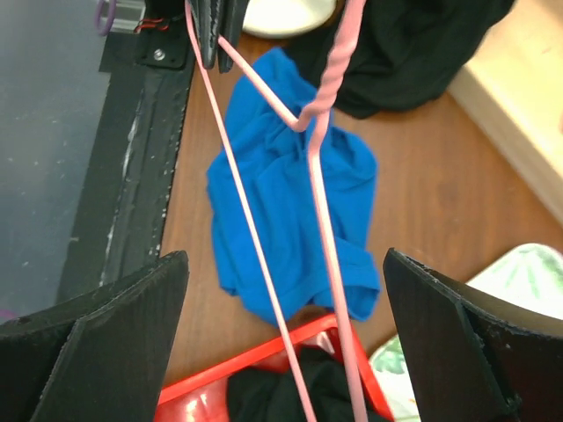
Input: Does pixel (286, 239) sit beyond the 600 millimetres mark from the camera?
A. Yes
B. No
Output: B.
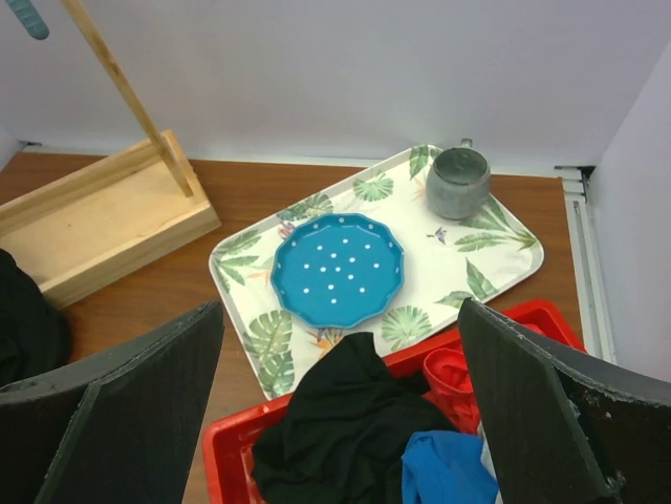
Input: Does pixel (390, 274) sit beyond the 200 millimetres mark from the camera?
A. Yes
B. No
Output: A.
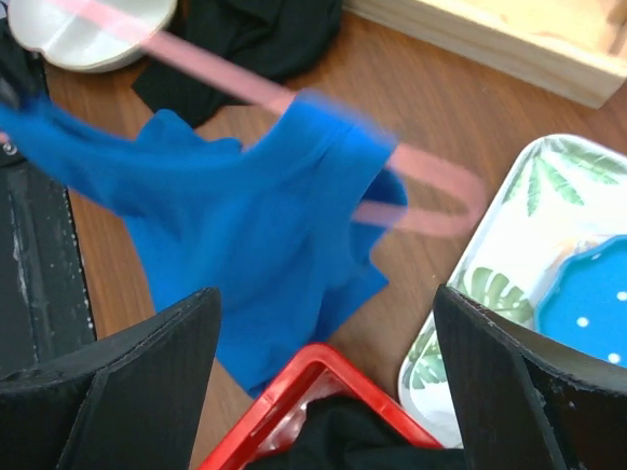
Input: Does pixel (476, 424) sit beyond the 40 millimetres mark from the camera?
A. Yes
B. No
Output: A.
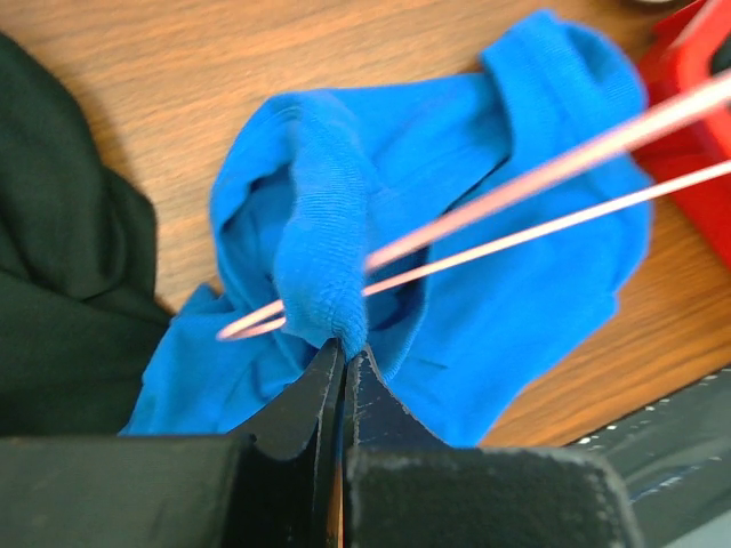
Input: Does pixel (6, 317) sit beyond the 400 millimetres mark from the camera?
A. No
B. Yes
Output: A.
